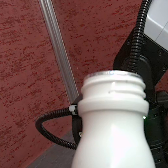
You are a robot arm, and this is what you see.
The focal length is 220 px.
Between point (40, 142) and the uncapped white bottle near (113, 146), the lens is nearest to the uncapped white bottle near (113, 146).
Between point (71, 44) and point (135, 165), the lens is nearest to point (135, 165).
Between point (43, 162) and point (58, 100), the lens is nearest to point (43, 162).
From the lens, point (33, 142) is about seventy-eight centimetres away.
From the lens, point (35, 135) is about seventy-nine centimetres away.
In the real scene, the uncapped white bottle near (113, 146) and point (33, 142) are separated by seventy-three centimetres, point to point.
